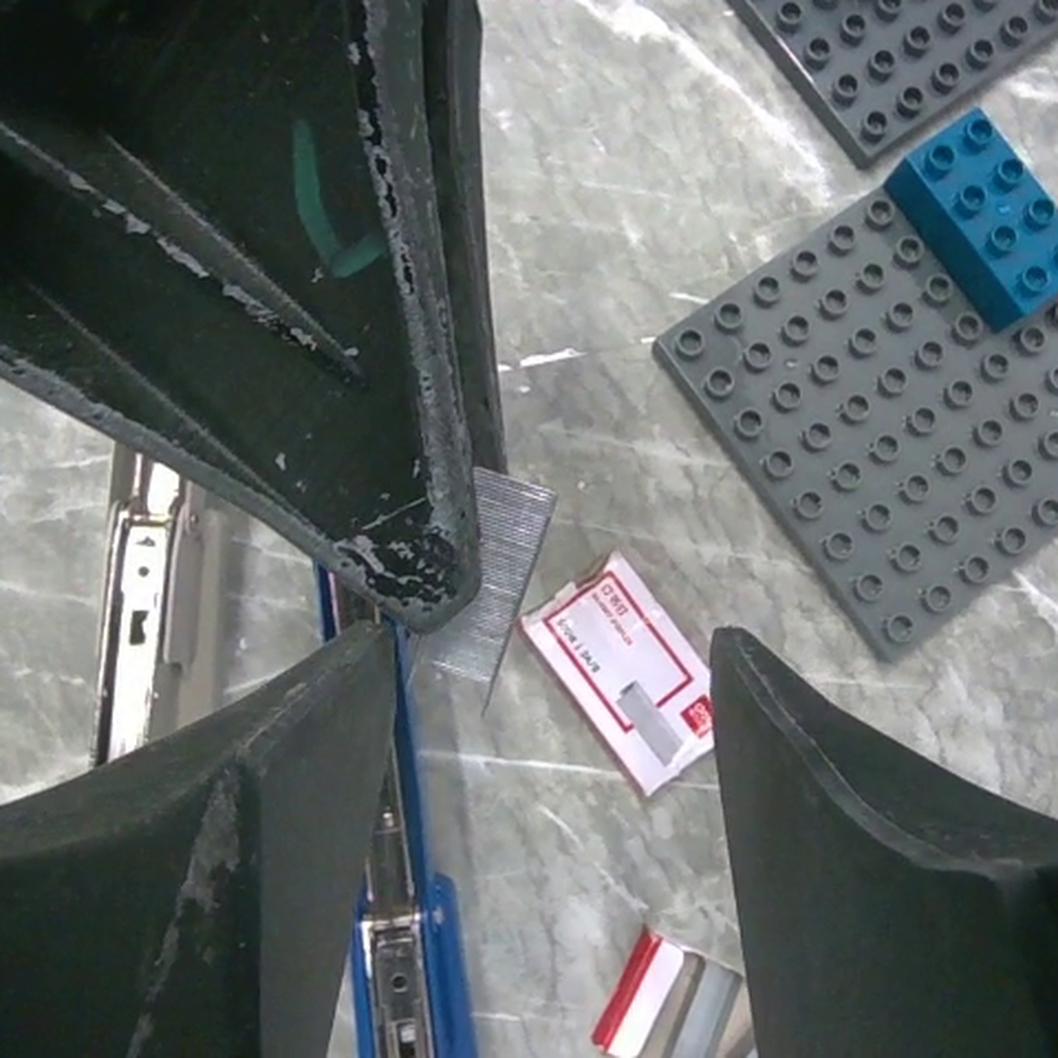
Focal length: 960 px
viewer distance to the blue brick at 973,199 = 303 millimeters
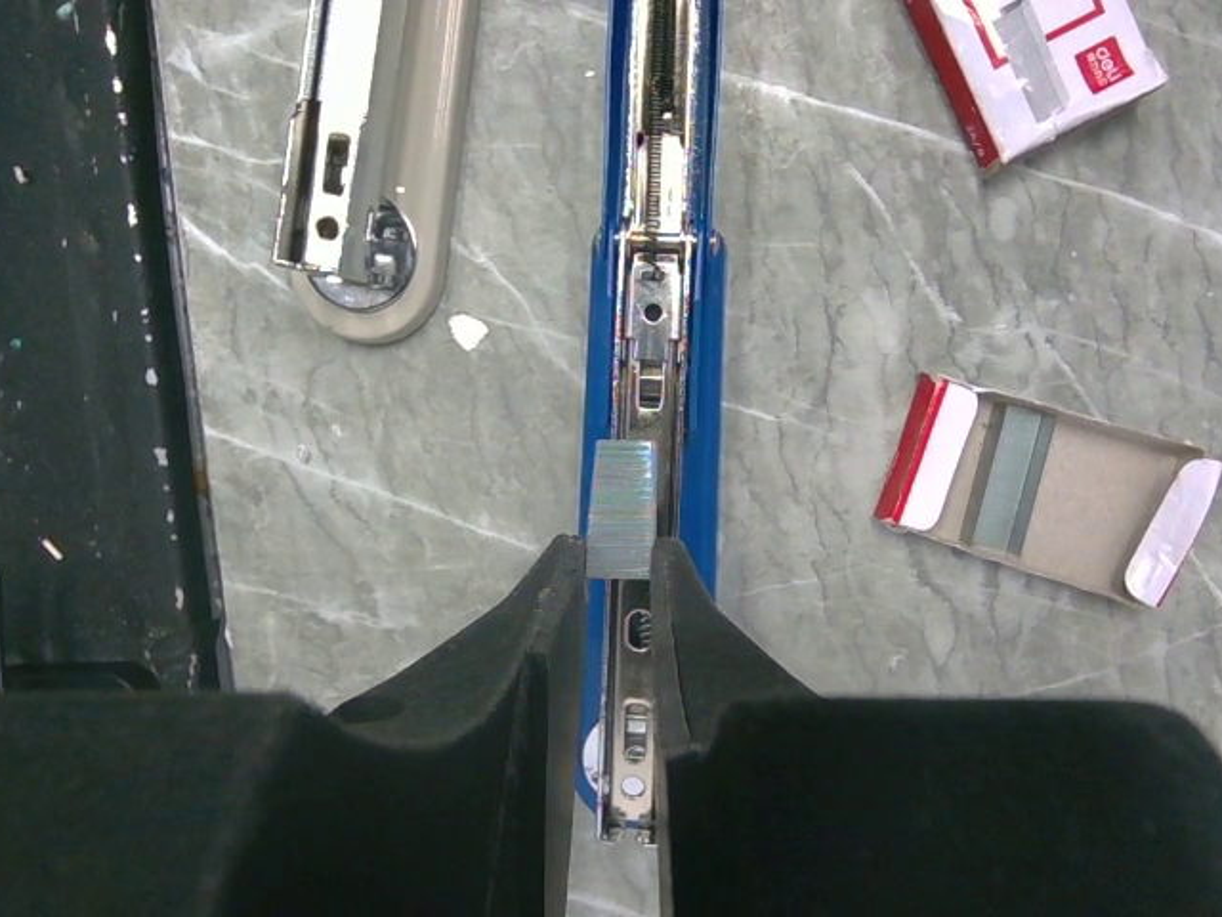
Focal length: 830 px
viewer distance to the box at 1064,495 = 203 millimeters
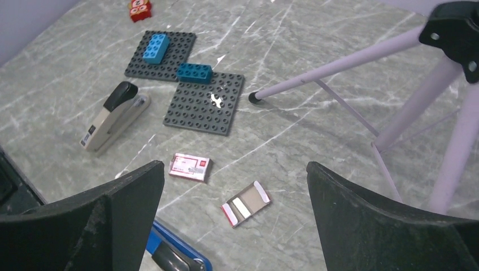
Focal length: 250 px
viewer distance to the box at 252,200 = 382 millimeters
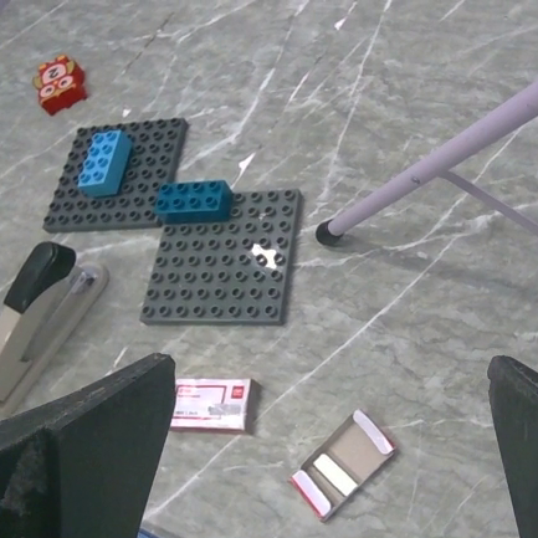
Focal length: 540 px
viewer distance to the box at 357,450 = 383 millimeters
